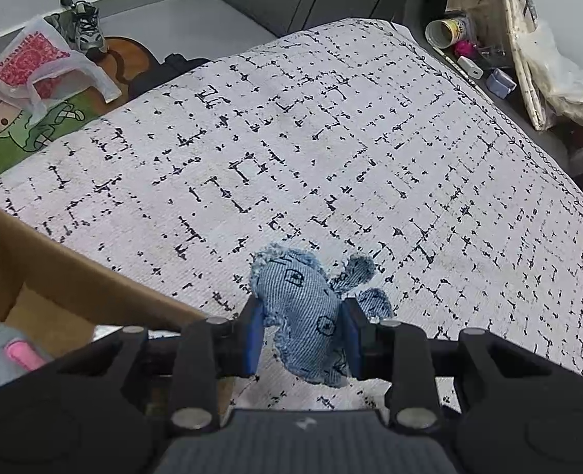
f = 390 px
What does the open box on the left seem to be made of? It seems to be made of brown cardboard.
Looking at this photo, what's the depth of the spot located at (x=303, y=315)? about 14.0 centimetres
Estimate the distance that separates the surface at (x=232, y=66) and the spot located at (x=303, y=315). about 31.4 centimetres
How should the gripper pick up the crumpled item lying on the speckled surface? Close the fingers around a raised fold in the middle and lift it gently, since it looks soft and floppy.
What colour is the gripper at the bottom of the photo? Black
